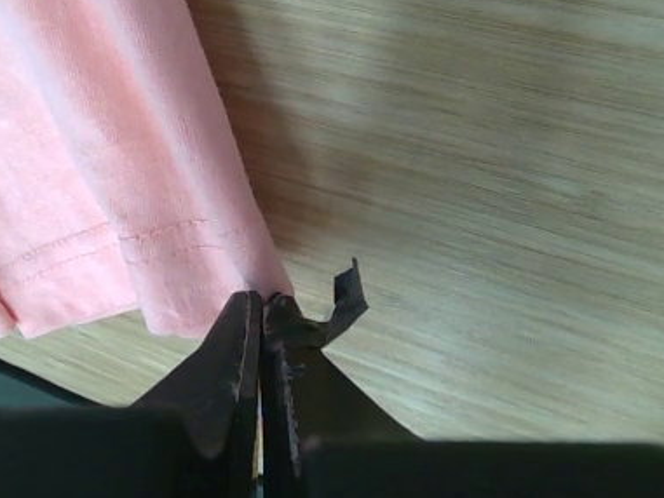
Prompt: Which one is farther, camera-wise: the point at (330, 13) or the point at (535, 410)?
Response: The point at (535, 410)

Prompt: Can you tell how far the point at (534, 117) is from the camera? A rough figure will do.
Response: 129 millimeters

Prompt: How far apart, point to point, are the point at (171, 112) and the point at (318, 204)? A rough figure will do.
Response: 40 millimeters

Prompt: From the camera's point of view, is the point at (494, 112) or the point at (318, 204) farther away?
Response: The point at (318, 204)

